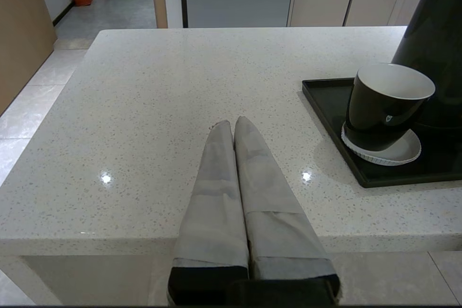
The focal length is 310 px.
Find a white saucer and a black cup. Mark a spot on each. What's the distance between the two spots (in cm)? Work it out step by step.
White saucer: pixel (403, 152), depth ≈ 42.0 cm
Black cup: pixel (392, 89), depth ≈ 39.8 cm
Offset in the image plane ≈ 8.7 cm
Depth offset = 42.0 - 39.8 = 2.2 cm
Straight-line distance = √(offset in the image plane² + depth offset²) = √(8.7² + 2.2²) = 9.0 cm
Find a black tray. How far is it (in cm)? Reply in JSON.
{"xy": [449, 162], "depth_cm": 41.4}
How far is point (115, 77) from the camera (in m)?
0.60
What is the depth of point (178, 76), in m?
0.60
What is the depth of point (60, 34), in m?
2.92
